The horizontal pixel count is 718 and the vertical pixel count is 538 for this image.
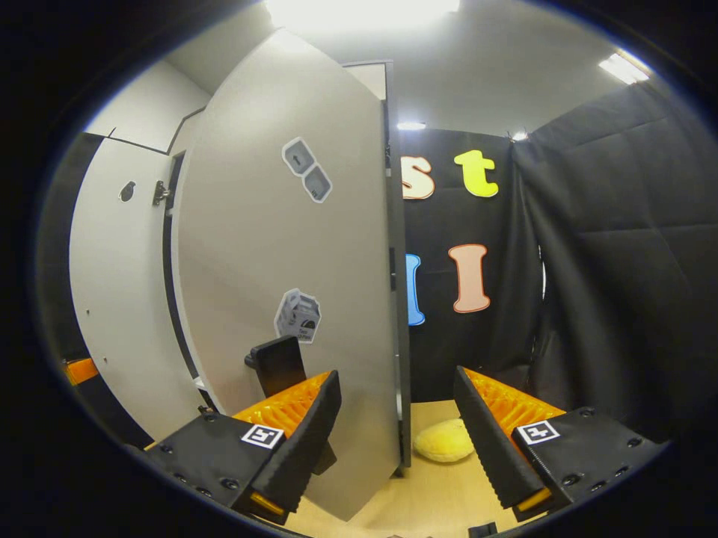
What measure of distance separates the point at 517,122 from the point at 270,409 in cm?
147.8

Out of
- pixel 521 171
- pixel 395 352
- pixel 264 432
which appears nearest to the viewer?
pixel 264 432

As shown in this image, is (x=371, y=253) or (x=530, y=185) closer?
(x=371, y=253)

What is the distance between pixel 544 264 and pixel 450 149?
0.72m

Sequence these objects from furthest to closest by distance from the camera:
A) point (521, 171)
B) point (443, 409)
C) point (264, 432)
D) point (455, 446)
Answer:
point (521, 171) > point (443, 409) > point (455, 446) > point (264, 432)

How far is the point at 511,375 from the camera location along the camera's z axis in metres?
0.78

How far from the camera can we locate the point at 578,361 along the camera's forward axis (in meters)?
0.49

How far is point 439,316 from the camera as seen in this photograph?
0.87 meters

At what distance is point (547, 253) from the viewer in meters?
0.72

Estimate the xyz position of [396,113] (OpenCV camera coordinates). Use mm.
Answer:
(44, -265, 285)

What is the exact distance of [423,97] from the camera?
916mm

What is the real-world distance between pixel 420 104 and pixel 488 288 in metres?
1.10

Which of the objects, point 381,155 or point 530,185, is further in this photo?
point 530,185

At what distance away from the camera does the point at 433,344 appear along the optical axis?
861 mm

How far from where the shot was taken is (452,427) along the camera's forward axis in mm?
476

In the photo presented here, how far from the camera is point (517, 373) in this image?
769 millimetres

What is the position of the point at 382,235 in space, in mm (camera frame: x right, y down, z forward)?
(28, -46, 287)

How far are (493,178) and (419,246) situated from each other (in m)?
0.54

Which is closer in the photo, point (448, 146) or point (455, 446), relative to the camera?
point (455, 446)

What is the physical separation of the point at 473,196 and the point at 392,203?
2.600 ft

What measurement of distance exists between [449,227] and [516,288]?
416 mm

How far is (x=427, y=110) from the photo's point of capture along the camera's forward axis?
3.059ft

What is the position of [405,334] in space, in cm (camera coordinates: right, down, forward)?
(6.1, 10.0, 30.4)
